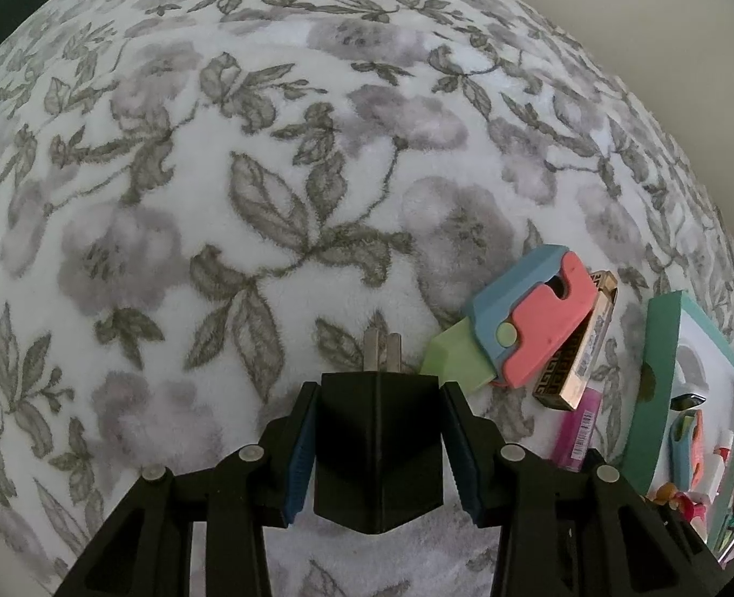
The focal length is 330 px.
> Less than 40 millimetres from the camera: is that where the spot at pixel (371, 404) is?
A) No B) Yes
A
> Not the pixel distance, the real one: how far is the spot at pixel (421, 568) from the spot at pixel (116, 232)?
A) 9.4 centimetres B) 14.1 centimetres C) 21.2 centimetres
C
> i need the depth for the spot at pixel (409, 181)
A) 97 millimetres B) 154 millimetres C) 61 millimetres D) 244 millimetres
B
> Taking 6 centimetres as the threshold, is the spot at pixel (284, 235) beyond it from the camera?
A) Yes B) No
A
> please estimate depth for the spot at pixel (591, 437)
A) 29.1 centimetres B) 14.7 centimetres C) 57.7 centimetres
B
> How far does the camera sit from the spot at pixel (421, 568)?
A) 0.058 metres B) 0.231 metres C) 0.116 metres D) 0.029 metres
C
